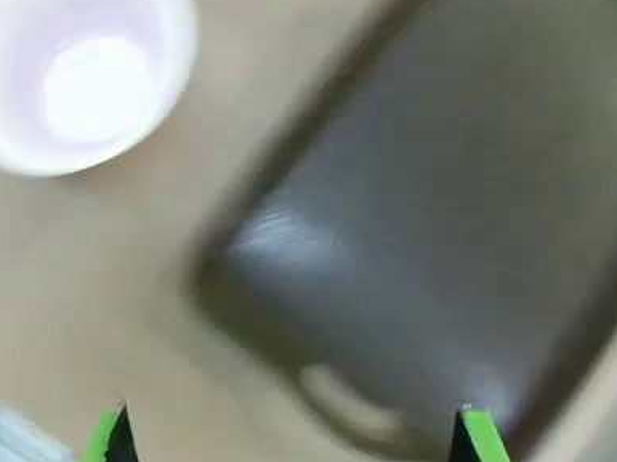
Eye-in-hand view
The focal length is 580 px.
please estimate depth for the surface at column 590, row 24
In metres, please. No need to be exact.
The depth is 0.38 m.

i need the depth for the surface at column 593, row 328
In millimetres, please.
That's 403 mm.

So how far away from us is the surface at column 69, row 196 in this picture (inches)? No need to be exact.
13 in.

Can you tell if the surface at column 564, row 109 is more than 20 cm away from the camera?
yes

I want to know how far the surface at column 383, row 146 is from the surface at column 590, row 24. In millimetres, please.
It comes to 194 mm.

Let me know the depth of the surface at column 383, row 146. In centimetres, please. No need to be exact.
Roughly 35 cm.

